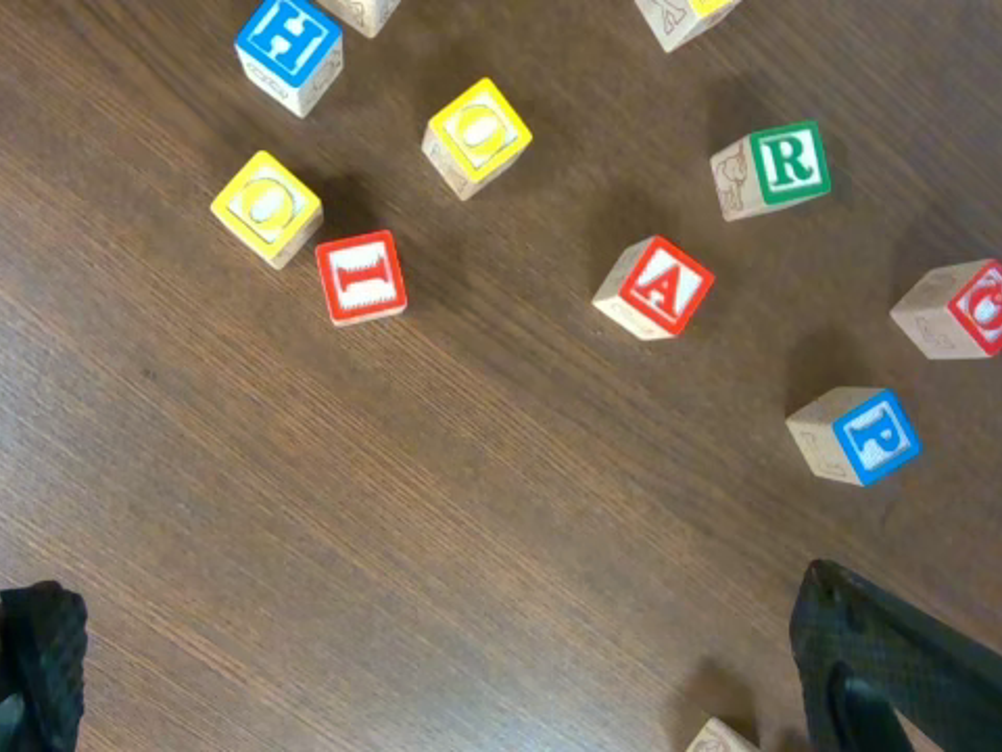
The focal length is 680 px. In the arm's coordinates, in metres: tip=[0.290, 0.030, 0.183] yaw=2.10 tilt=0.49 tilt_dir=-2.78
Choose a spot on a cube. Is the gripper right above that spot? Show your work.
Cube: at (967, 310)
Going straight down, the gripper lands at: (377, 466)
Error right in the picture ≈ 0.242 m
Error up in the picture ≈ 0.067 m
Picture right, in the arm's axes = (cos(yaw), sin(yaw)) = (cos(2.10), sin(2.10)) = (-0.505, 0.863)
Picture up, in the arm's axes = (-sin(yaw), cos(yaw)) = (-0.863, -0.505)
Move = error right * picture right + error up * picture up = 0.242 * (-0.505, 0.863) + 0.067 * (-0.863, -0.505) = (-0.180, 0.175) m
Goal = tip + move = (0.290, 0.030) + (-0.180, 0.175) = (0.110, 0.205) m
Distance to move = sqrt((-0.180)^2 + 0.175^2) = 0.251 m
Lined up (within 0.02 m)? 0.251 >= 0.02, so no
